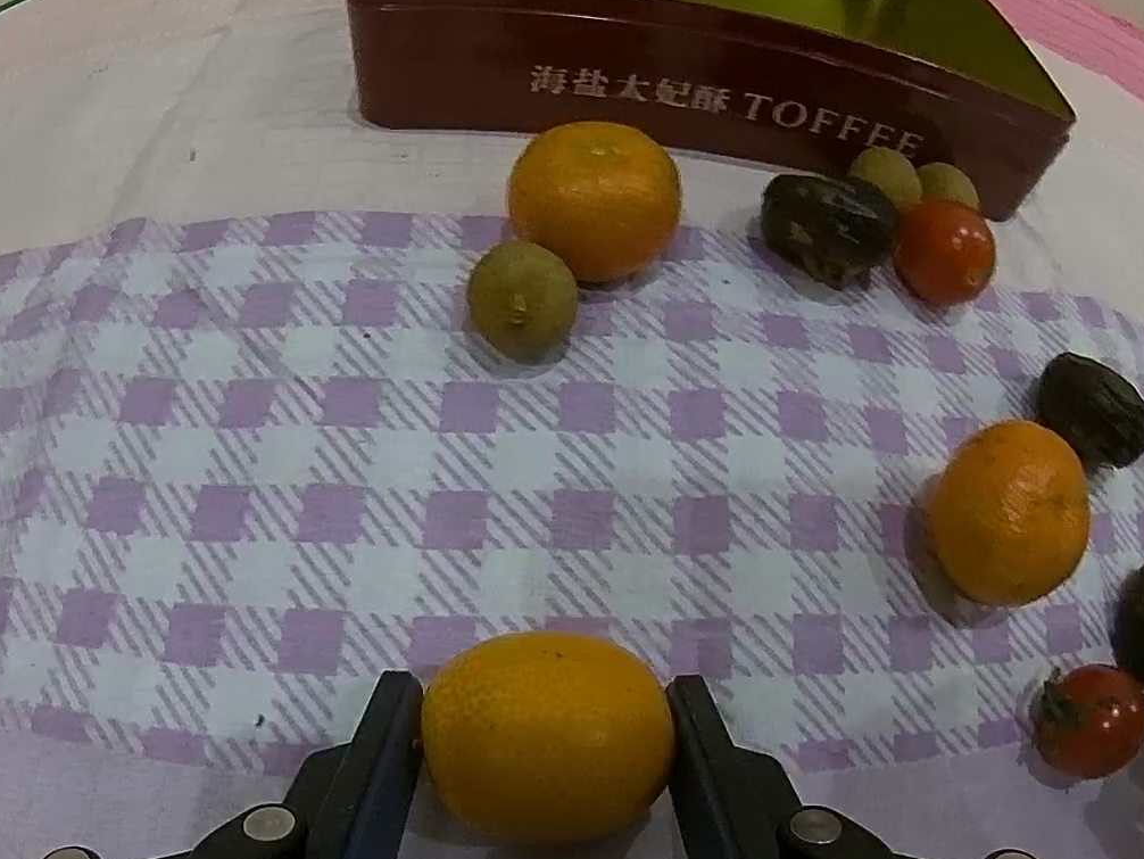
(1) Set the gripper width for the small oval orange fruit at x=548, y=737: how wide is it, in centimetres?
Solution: About 3.9 centimetres.
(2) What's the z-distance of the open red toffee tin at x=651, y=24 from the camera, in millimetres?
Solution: About 146 millimetres.
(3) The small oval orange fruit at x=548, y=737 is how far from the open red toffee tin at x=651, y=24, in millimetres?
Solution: About 165 millimetres.
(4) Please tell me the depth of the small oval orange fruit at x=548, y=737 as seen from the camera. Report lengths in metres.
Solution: About 0.097 metres.
